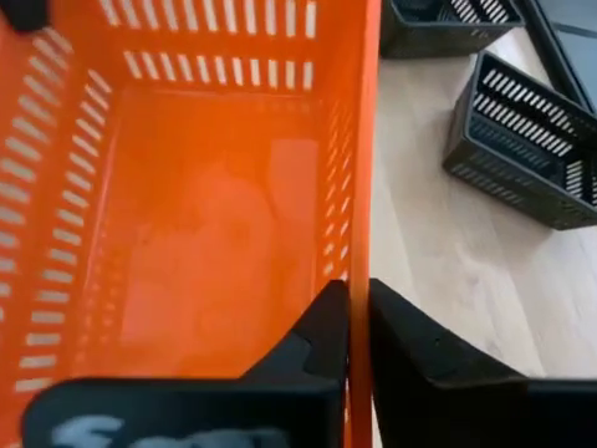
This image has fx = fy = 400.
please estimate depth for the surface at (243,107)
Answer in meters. The camera is 0.184 meters from the surface at (243,107).
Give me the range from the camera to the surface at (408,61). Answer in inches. The depth is 15.2 inches.
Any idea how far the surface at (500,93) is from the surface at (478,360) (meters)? Straight line: 0.362 meters.
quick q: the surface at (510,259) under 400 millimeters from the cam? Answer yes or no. Yes
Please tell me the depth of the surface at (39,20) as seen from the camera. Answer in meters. That's 0.125 meters.
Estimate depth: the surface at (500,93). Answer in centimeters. Somewhere near 35.7 centimeters.
